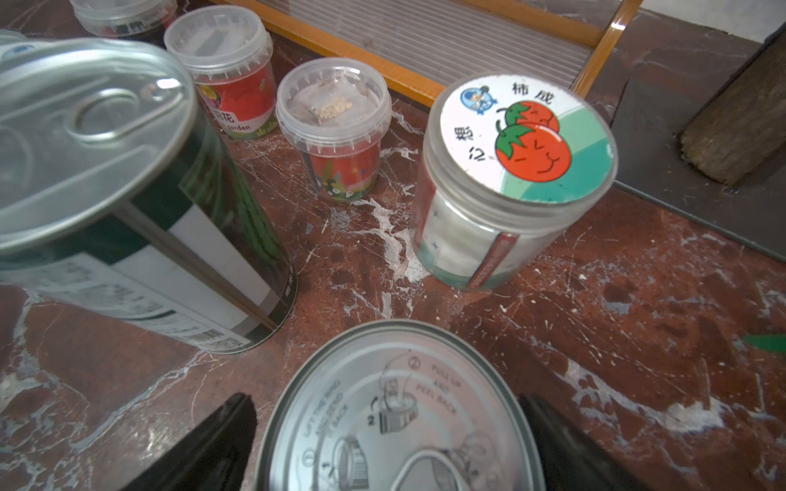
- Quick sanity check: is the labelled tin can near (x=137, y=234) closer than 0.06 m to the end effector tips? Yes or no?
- No.
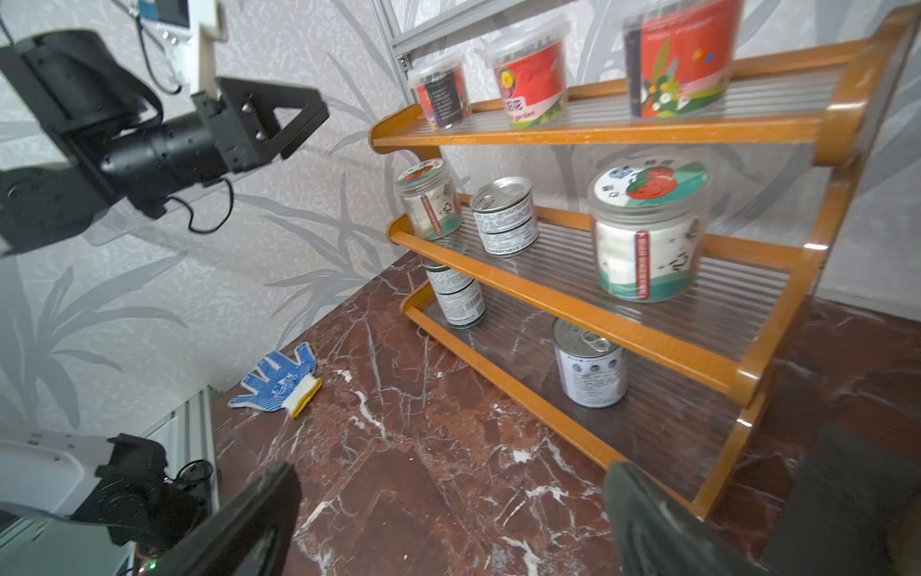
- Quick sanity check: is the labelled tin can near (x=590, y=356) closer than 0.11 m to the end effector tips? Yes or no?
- No.
